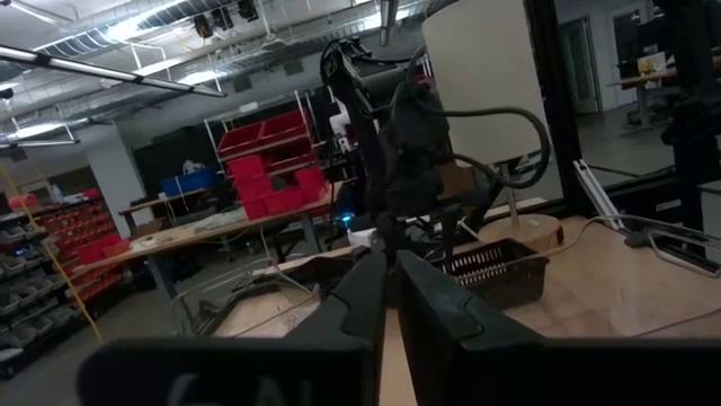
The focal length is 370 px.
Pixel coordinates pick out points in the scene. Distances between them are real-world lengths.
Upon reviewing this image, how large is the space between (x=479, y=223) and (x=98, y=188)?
18.773ft

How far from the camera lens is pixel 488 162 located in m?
0.592

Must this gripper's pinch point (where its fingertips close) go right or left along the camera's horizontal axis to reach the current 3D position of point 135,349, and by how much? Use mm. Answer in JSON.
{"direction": "left", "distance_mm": 32}

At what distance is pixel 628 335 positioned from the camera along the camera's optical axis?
14.86 inches

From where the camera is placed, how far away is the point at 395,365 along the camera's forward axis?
1.381 feet

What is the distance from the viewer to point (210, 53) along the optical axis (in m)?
4.425

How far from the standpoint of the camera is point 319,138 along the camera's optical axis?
11.631 ft

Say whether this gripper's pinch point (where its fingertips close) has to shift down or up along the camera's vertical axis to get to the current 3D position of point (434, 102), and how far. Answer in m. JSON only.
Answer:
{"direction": "up", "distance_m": 0.140}

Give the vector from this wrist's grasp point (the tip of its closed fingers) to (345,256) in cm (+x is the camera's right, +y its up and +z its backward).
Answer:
(-5.1, -9.3, -71.7)

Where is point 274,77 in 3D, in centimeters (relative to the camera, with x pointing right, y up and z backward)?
(-120.8, 175.5, -492.3)

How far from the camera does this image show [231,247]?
4345 millimetres

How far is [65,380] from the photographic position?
9.112ft

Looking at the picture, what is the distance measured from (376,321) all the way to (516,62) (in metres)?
0.602

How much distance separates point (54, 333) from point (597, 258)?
4.678 meters

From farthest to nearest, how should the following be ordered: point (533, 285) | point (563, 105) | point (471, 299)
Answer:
point (563, 105) > point (533, 285) > point (471, 299)

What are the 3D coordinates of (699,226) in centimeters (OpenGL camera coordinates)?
(67.6, -3.8, -72.7)

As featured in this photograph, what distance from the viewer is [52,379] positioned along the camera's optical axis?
2865 millimetres

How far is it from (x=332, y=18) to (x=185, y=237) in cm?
325.6

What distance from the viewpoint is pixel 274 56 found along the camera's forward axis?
4840mm

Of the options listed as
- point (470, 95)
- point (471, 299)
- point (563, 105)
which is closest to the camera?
point (471, 299)

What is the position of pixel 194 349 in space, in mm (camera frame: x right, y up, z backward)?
(-16, -14, -35)

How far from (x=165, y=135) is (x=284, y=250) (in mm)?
2878

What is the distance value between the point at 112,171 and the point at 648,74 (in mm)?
6623

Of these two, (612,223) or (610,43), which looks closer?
(612,223)

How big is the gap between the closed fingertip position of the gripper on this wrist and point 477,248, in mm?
482

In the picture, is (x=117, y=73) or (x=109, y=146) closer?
(x=117, y=73)

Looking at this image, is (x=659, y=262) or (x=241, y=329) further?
(x=241, y=329)
